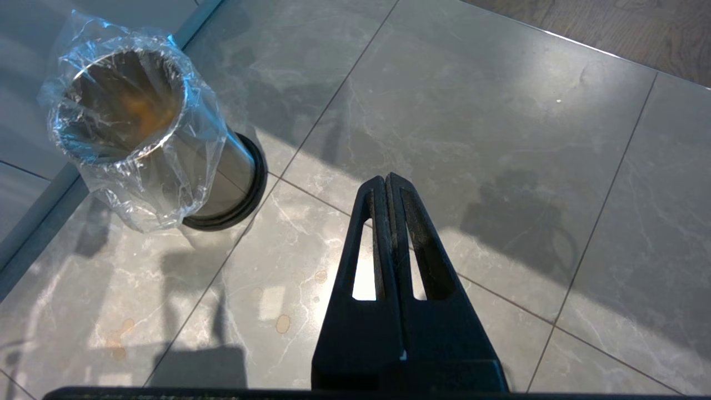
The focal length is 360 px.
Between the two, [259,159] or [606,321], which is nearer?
[606,321]

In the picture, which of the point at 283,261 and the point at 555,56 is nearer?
the point at 283,261

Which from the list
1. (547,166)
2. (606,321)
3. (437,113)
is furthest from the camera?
(437,113)

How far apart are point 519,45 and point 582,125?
0.224 meters

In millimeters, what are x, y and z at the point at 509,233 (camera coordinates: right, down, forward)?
(282, 60, 666)

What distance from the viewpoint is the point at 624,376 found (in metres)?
0.583

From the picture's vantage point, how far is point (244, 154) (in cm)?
69.3

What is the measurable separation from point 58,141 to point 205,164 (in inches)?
7.39

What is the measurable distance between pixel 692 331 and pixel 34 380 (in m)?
1.181

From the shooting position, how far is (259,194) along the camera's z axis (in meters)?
0.731

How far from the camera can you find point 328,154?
75.2 centimetres

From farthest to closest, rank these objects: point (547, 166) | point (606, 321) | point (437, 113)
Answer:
point (437, 113), point (547, 166), point (606, 321)

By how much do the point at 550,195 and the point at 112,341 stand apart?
34.71 inches

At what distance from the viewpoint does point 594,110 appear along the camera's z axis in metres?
0.723

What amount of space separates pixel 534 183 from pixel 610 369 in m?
0.339

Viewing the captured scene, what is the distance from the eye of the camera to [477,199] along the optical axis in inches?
27.24

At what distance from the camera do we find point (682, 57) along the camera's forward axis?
29.33 inches

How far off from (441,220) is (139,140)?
1.750 ft

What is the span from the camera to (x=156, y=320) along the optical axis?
680mm

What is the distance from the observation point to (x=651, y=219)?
654mm

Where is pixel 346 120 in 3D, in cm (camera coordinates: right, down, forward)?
(-2.5, -17.2, 77.1)

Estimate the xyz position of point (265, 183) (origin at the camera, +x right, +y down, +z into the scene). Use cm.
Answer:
(-19.3, -3.6, 74.1)
